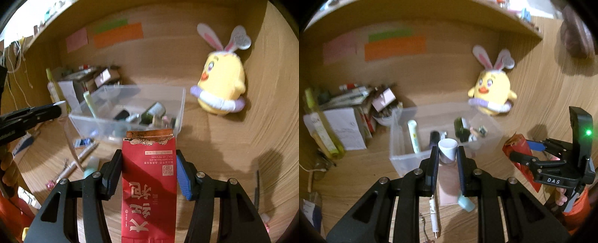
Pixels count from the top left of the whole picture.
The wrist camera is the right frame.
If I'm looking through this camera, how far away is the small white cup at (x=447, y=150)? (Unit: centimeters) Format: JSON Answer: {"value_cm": 11.5}
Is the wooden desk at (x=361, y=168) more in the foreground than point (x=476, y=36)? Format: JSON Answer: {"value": true}
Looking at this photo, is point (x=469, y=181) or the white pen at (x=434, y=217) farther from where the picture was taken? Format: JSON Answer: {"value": "white pen at (x=434, y=217)"}
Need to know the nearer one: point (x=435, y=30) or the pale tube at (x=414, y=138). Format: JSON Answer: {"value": "pale tube at (x=414, y=138)"}
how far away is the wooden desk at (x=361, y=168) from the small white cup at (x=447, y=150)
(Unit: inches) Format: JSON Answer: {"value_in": 10.1}
